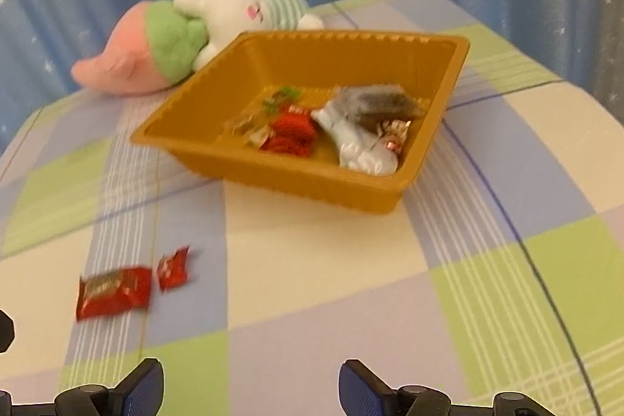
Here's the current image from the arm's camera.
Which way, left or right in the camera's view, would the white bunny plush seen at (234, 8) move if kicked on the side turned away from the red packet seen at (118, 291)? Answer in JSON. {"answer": "left"}
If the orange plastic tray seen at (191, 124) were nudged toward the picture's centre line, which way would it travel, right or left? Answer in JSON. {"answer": "right"}
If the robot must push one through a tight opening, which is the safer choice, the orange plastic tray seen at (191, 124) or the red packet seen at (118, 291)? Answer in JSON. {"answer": "the red packet"}
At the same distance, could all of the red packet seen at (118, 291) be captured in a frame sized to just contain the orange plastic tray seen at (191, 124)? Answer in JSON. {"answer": "yes"}
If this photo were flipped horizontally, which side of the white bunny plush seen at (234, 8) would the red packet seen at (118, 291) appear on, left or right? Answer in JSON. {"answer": "right"}
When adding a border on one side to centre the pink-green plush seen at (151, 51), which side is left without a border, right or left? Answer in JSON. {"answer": "right"}
